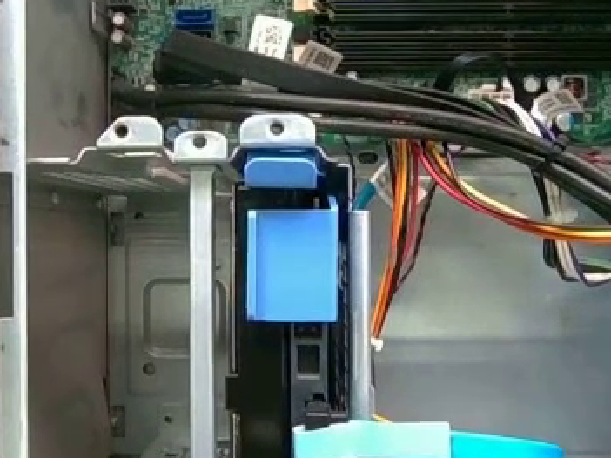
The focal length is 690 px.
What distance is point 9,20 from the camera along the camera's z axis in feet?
0.484

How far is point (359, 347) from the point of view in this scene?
169 mm

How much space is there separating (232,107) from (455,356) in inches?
6.20

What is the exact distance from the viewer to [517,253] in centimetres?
31.7

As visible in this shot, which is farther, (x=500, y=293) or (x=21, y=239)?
(x=500, y=293)

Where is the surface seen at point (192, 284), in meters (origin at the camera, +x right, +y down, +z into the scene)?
(-0.027, 0.013, 0.163)

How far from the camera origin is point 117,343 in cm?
30.9

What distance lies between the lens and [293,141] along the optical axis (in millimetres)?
157

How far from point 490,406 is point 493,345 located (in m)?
0.028

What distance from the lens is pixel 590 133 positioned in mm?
300

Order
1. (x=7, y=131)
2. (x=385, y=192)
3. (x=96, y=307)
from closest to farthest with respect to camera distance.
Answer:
(x=7, y=131), (x=385, y=192), (x=96, y=307)

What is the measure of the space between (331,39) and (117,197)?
117 mm

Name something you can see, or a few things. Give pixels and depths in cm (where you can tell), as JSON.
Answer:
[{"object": "light blue flat cable", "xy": [462, 455]}, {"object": "disk", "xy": [284, 373], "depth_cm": 16.2}, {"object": "metal drive cage", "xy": [131, 164], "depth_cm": 18.2}]

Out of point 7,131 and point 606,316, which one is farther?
point 606,316

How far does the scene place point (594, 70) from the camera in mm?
300

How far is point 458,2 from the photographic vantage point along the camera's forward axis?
0.295 m

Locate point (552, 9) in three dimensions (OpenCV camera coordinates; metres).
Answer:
(0.104, -0.093, 0.294)

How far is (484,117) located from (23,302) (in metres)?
0.164
